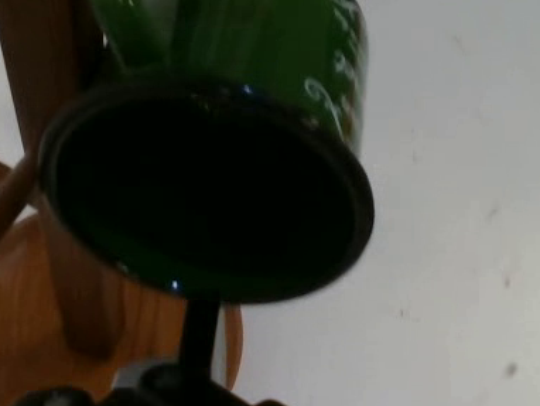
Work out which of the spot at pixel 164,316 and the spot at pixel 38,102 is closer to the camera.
the spot at pixel 38,102

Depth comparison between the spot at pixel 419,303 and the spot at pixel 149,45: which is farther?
the spot at pixel 419,303

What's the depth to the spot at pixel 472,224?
about 0.514m

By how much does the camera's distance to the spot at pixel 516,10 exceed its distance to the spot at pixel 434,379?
about 0.155m

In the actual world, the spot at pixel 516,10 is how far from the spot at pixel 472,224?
about 0.190m

